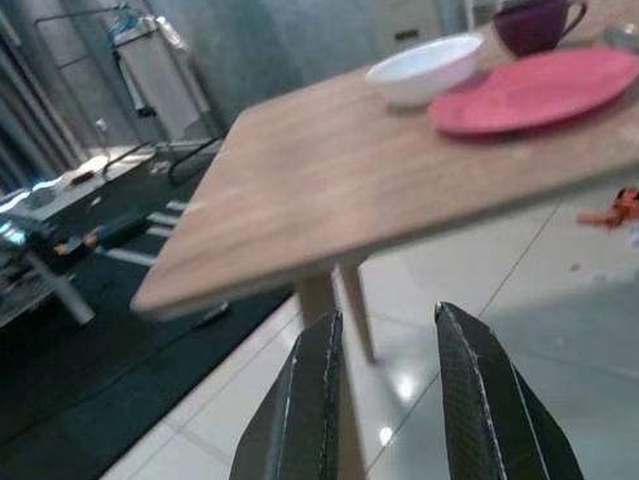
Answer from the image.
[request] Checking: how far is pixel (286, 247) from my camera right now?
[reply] Its depth is about 46.4 cm.
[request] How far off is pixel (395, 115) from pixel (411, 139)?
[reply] I get 10.9 cm.
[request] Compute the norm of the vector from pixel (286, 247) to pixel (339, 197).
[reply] approx 8.6 cm
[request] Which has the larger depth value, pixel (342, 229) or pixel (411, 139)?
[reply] Farther: pixel (411, 139)
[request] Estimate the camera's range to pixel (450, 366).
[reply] Maybe 8.9 cm.
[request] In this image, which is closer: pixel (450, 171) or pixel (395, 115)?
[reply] Pixel (450, 171) is the nearer one.
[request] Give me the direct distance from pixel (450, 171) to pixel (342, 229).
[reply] Straight line: 11.3 cm.
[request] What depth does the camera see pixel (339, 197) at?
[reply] It's about 51.5 cm away.
